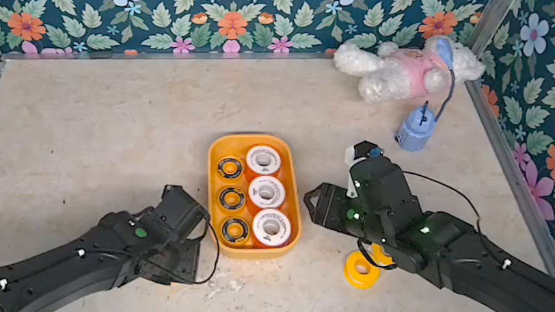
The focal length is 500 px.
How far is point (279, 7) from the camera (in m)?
1.161
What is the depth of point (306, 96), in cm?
115.9
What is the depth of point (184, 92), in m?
1.158
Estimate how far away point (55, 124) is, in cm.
111.6
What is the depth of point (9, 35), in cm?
121.5
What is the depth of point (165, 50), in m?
1.255
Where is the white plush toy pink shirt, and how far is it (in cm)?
(386, 72), 105.7 cm
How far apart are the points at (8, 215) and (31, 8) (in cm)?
47.6
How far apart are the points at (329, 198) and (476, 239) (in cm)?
21.6
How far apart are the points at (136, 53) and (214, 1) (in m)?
0.252
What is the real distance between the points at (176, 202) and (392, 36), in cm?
79.1
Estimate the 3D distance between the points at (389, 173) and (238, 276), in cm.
37.2
